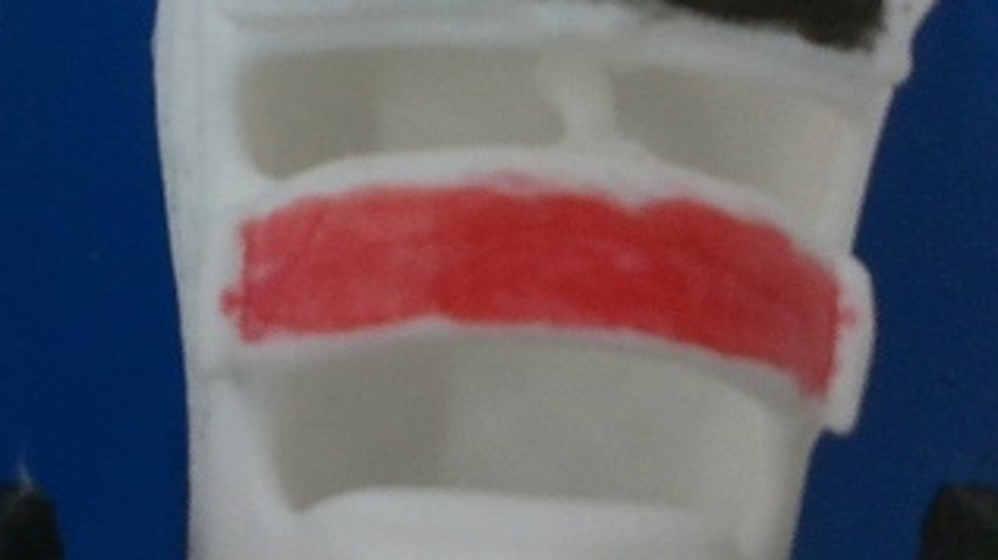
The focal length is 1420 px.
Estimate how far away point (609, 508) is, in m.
0.089
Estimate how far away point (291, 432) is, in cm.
9.0
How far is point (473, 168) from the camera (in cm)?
8.7
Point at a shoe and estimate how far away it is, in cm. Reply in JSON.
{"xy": [543, 272], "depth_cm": 8.7}
